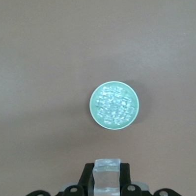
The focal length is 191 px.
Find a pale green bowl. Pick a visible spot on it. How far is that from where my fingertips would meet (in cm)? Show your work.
Where the fingertips would meet: pixel (107, 173), depth ≈ 16.4 cm
Pale green bowl: pixel (114, 105), depth ≈ 55.2 cm
Forward = object depth − fingertip depth = 55.2 − 16.4 = 38.8 cm
Right of the fingertips ≈ -0.5 cm
Down from the fingertips ≈ -5.7 cm
Straight-line distance = √(forward² + right² + down²) = √(38.8² + (-0.5)² + (-5.7)²) = 39.2 cm
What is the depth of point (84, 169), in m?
0.147
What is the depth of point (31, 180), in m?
0.611
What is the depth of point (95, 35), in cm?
54.3
